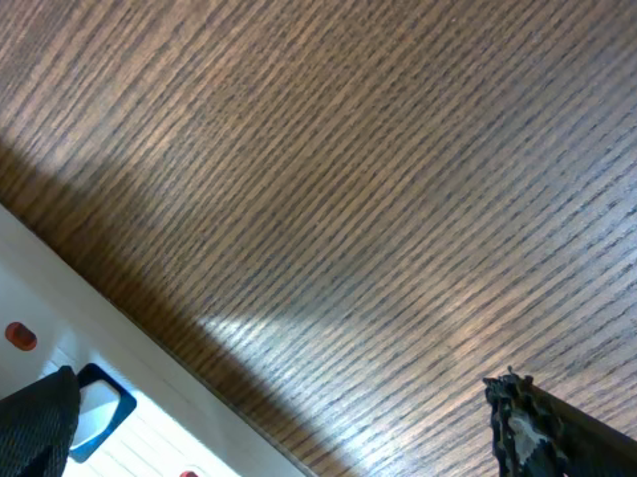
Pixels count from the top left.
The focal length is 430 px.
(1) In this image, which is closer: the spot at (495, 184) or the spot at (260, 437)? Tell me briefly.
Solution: The spot at (495, 184) is the nearer one.
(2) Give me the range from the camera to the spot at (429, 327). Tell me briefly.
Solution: Looks like 11.1 cm.
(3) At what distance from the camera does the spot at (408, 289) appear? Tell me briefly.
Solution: 10.8 cm.
